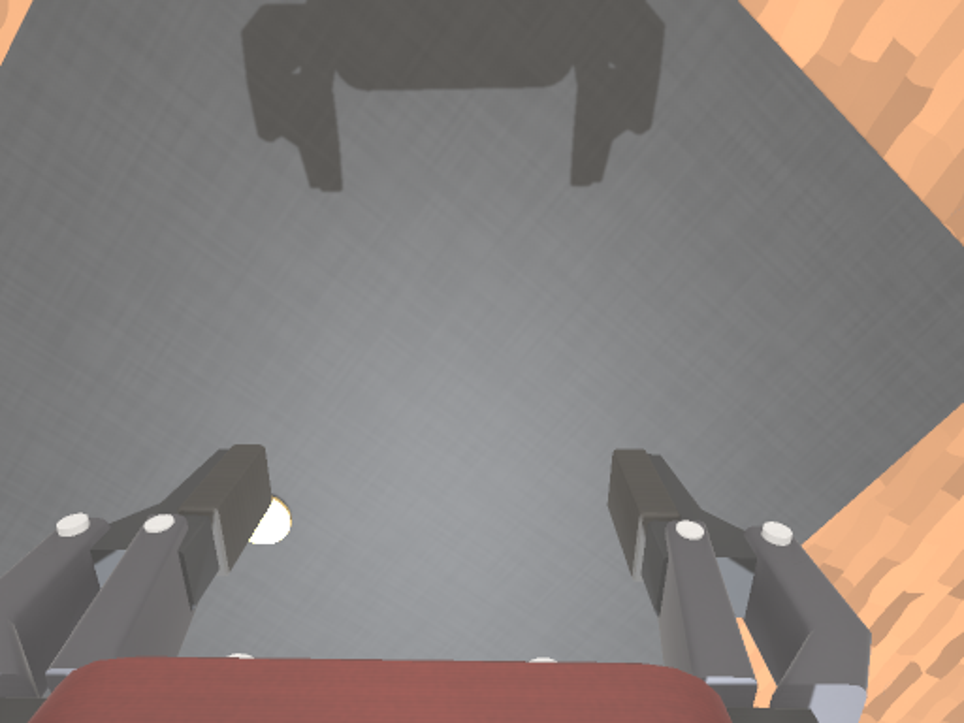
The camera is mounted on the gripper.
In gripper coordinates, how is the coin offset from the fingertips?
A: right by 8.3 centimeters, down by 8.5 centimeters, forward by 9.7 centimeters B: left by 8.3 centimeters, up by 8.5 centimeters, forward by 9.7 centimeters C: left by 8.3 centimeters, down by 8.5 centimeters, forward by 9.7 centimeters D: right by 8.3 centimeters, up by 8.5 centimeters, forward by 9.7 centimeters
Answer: C
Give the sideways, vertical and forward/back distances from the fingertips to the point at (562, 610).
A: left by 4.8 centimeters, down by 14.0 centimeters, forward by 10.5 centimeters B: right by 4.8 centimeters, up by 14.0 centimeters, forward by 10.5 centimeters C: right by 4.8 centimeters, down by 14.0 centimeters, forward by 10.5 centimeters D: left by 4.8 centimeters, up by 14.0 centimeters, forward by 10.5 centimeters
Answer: C
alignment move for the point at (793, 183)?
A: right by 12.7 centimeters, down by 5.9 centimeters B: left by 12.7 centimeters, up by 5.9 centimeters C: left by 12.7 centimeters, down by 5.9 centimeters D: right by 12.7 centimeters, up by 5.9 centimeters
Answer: D
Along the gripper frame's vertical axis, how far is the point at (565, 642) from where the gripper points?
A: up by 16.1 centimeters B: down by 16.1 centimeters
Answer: B
